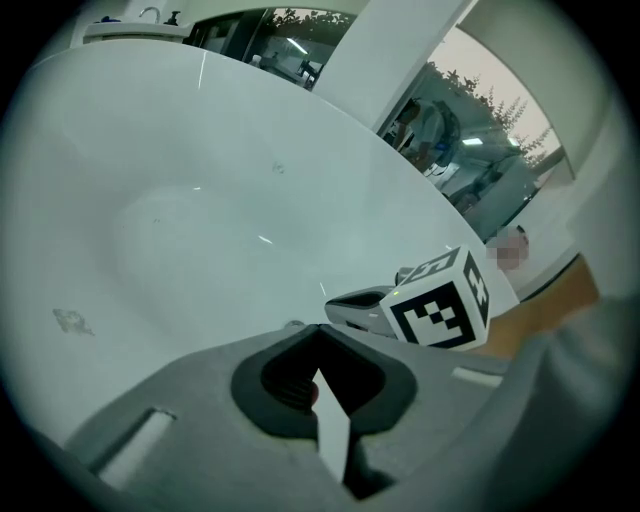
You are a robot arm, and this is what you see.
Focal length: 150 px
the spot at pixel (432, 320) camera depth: 9.3 centimetres
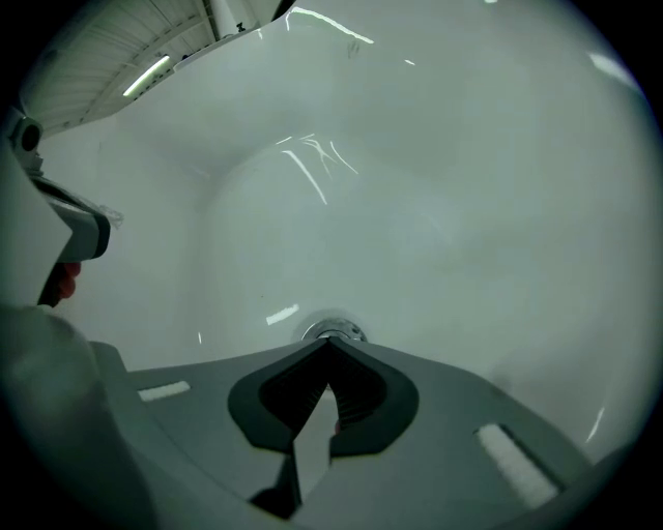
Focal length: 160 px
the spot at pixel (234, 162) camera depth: 44.4 centimetres
